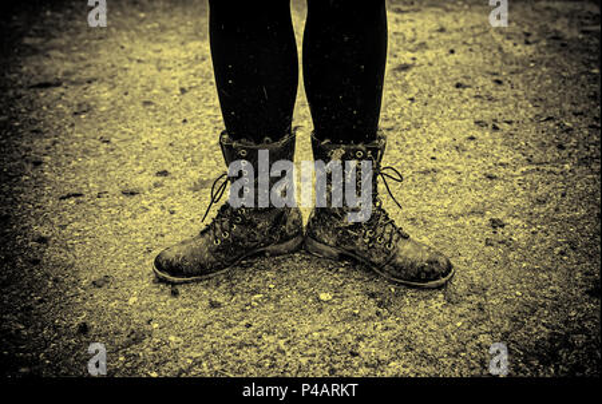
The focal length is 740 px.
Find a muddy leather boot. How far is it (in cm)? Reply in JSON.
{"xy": [372, 230], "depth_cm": 121.0}
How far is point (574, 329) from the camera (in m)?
1.137
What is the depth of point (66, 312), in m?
1.190
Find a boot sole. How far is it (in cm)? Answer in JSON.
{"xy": [343, 253], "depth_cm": 124.4}
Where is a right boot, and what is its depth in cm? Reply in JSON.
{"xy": [236, 224], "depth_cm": 122.5}
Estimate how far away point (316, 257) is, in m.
1.280
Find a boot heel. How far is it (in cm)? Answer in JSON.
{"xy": [321, 249], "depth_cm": 125.6}
